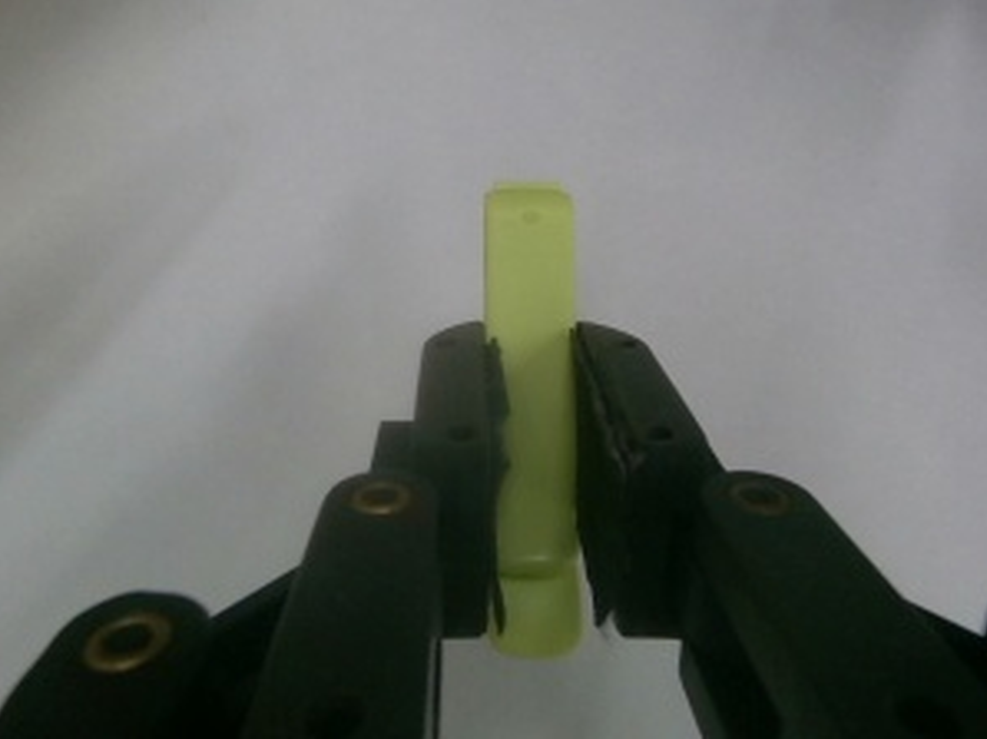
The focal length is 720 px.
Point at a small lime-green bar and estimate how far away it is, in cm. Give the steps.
Location: (531, 425)
Edge pixels: (528, 183), (536, 657)
Span in pixels = √((536 − 528)² + (657 − 183)²) = 474 px
Real span ≈ 5.8 cm
Distance from the camera = focal length × real span ÷ span in pixels = 720 × 5.8 ÷ 474 = 8.8 cm
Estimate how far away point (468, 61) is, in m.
0.204
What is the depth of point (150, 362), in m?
0.151
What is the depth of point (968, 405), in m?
0.181
